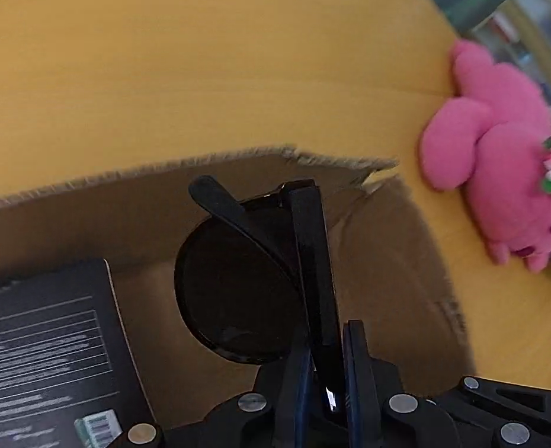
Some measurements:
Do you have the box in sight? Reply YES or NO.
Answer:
YES.
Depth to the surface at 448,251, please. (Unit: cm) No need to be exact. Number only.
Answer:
31
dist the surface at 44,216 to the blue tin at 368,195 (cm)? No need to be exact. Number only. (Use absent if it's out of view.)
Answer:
absent
